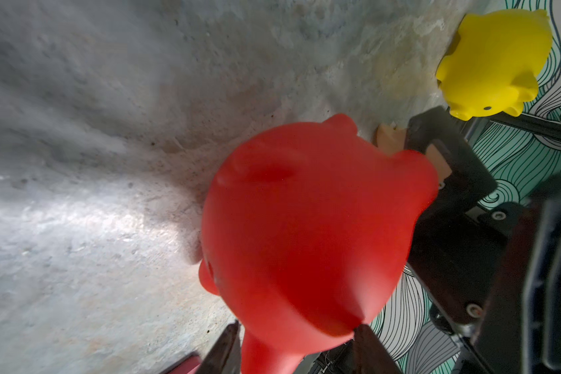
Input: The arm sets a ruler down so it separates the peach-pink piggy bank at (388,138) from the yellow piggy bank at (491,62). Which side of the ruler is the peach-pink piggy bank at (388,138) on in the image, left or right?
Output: left
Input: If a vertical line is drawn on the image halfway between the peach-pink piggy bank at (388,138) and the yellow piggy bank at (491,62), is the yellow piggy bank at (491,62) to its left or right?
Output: right
